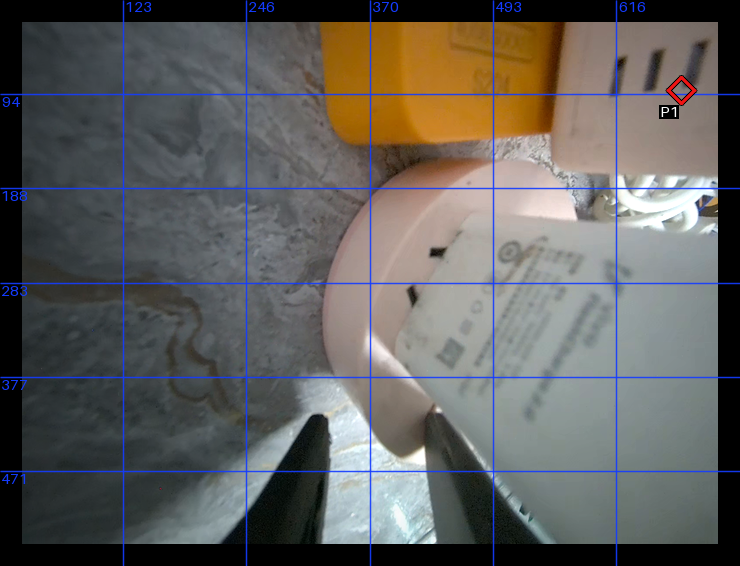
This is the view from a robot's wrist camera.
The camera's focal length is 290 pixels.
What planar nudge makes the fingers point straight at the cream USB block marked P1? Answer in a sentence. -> Lining up the fingers on the cream USB block marked P1 means moving them 64 mm right and 92 mm up.
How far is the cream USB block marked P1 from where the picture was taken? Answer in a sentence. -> In this image, the depth of the cream USB block marked P1 is roughly 62 mm.
